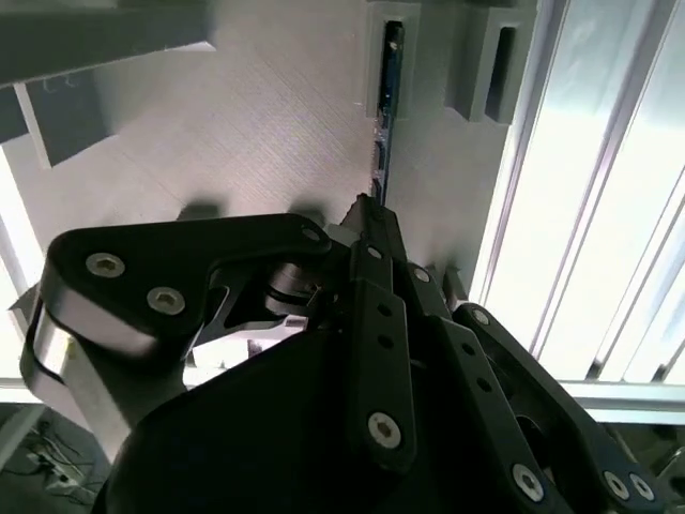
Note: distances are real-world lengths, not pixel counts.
Q: Determine the distance from pixel (237, 412) to pixel (223, 208).
A: 13.4 centimetres.
Q: How far is pixel (260, 296) from me, looking through this camera?
A: 11.2 centimetres.
Q: Which is closest to the camera between pixel (222, 161) and pixel (237, 412)?
A: Pixel (237, 412).
Q: Between pixel (493, 337) and pixel (531, 496), what's closest to the camera?
A: Pixel (531, 496).
Q: the depth at pixel (223, 208)?
A: 18.7 centimetres.
Q: need distance pixel (260, 296) to pixel (222, 161)
A: 8.6 centimetres.
